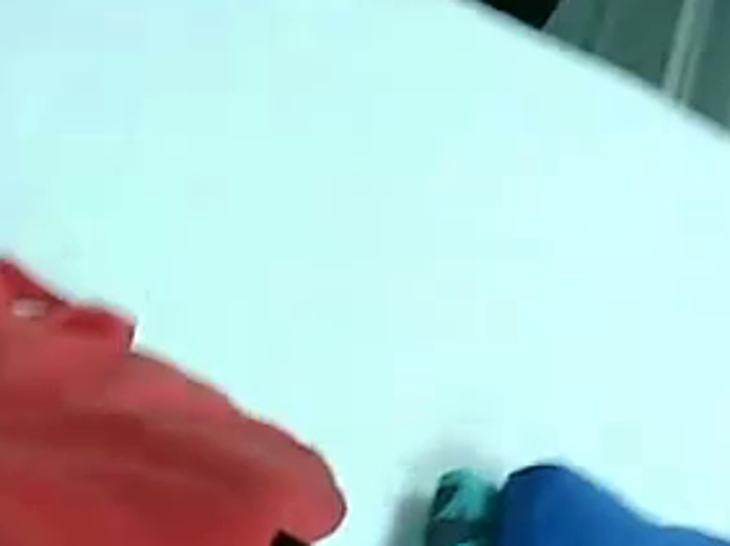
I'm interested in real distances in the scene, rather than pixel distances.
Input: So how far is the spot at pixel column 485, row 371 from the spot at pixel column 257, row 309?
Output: 74 mm
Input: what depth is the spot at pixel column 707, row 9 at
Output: 1552 mm
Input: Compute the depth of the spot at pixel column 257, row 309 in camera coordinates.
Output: 347 mm
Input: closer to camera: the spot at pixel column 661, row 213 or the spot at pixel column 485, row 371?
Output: The spot at pixel column 485, row 371
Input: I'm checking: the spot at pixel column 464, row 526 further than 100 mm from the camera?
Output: Yes
